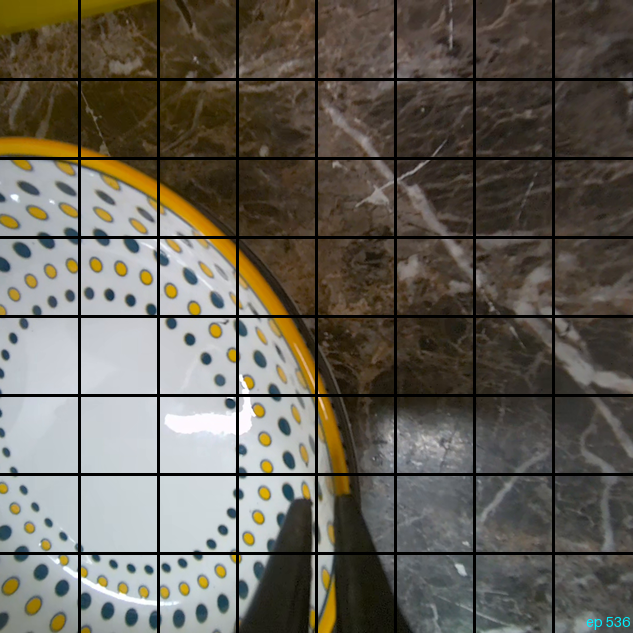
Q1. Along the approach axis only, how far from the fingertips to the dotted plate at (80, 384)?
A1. 56mm.

